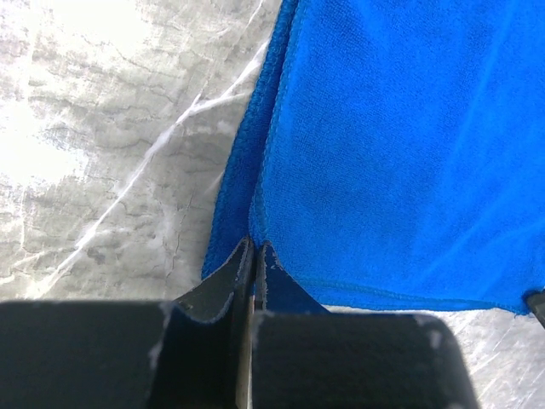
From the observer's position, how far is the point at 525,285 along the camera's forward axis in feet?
0.877

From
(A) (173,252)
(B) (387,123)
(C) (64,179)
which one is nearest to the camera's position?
(C) (64,179)

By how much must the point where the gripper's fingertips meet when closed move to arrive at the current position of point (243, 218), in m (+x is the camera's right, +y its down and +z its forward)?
(-0.008, -0.012, 0.013)

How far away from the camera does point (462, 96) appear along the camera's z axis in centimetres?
19.3

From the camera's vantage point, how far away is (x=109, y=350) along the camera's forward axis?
3.1 cm

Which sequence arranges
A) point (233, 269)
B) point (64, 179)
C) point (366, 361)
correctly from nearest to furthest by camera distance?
point (366, 361) < point (233, 269) < point (64, 179)

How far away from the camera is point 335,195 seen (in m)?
0.179

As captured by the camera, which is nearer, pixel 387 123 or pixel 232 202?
pixel 232 202

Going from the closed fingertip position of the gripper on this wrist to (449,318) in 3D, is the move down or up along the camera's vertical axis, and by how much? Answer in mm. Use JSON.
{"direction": "down", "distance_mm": 75}

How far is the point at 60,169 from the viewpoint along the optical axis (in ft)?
0.418

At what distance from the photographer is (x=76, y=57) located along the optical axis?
11.8cm

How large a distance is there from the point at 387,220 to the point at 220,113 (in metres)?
0.117

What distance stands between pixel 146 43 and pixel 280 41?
2.19 inches

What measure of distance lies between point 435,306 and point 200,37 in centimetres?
23.4

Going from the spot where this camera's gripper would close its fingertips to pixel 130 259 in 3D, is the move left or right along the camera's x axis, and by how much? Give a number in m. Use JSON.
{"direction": "left", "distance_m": 0.058}

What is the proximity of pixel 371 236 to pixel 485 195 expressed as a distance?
0.320 feet

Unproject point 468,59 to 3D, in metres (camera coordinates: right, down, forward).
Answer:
(0.112, -0.084, 0.187)

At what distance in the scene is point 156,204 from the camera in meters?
0.147

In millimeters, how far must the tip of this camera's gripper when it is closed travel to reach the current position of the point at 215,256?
26

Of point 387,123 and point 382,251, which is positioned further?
point 382,251

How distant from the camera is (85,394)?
0.095 feet

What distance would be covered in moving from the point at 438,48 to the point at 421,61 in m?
0.013

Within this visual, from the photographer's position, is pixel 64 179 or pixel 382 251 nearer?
pixel 64 179

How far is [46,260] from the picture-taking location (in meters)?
0.136

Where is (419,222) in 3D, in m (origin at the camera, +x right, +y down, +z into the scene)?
(0.093, 0.010, 0.209)

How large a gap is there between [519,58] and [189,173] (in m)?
0.211

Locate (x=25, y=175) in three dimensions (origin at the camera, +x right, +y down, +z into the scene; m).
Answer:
(-0.092, -0.012, 0.124)
